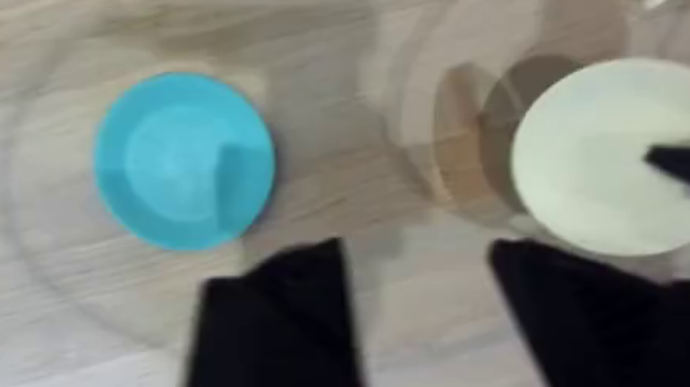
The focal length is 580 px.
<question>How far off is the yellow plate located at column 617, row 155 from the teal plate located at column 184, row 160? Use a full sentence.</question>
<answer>The distance of the teal plate located at column 184, row 160 from the yellow plate located at column 617, row 155 is about 25.8 cm.</answer>
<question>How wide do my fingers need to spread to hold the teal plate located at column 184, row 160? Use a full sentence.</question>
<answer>The teal plate located at column 184, row 160 measures 11.7 cm across.</answer>
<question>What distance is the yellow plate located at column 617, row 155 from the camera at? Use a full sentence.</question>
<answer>The estimated depth of the yellow plate located at column 617, row 155 from the camera is 32.6 cm.</answer>
